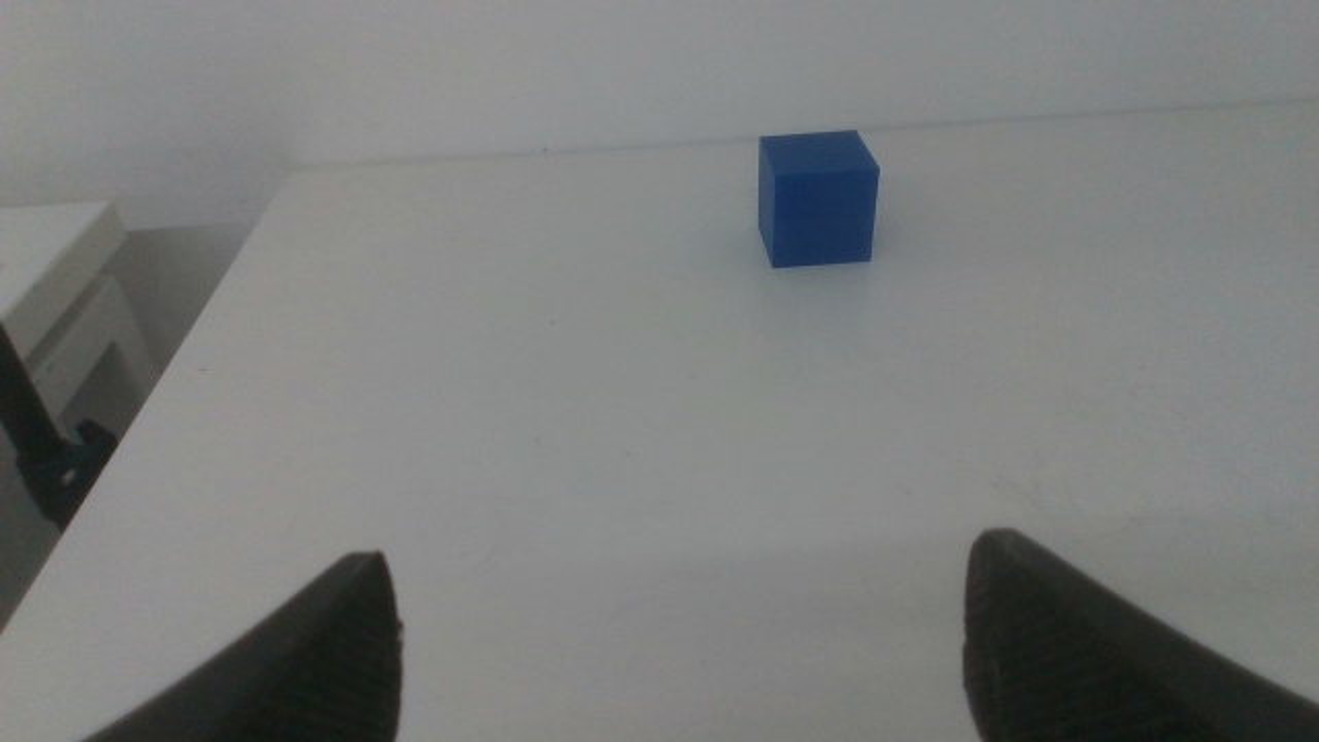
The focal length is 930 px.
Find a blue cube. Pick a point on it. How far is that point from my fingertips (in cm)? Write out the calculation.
Where the fingertips would meet: pixel (689, 613), depth ≈ 11.9 cm
Blue cube: pixel (817, 165), depth ≈ 44.1 cm
Ahead = object depth − fingertip depth = 44.1 − 11.9 = 32.2 cm
Right of the fingertips ≈ 7.1 cm
Down from the fingertips ≈ -12.8 cm
Straight-line distance = √(ahead² + right² + down²) = √(32.2² + 7.1² + (-12.8)²) = 35.4 cm
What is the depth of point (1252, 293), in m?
0.430
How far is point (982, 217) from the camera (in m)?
0.508
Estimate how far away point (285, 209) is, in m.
0.566
